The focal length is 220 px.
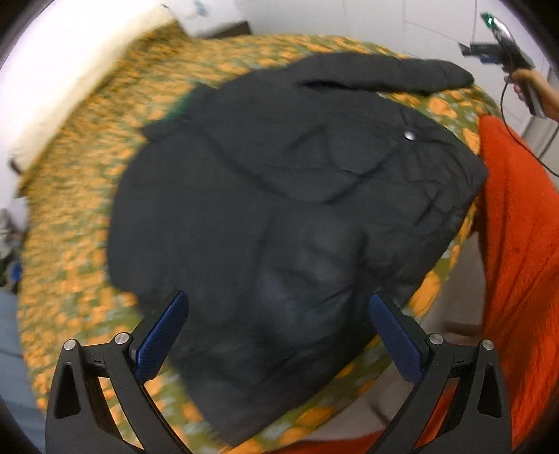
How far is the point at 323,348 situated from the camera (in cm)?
16.8

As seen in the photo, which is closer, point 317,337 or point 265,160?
point 317,337

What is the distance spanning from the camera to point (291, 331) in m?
0.170

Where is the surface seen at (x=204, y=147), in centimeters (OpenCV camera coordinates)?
(-12.5, -14.5, 33.8)

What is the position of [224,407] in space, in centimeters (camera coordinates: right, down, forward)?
(-5.1, 16.9, 15.1)

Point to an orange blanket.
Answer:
(517, 244)

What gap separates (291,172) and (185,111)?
0.323 meters

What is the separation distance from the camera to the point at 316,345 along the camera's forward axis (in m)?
0.170

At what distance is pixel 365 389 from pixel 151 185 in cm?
40.9

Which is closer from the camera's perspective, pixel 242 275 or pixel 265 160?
pixel 242 275

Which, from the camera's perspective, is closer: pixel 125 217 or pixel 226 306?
pixel 226 306

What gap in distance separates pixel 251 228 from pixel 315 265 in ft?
0.253

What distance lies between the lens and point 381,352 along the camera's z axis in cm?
17.8

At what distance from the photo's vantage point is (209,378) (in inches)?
6.78

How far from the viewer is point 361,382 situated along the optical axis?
0.171 m

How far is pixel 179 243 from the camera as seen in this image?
243 mm

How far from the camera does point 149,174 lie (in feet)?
1.115

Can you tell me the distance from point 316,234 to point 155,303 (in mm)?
216
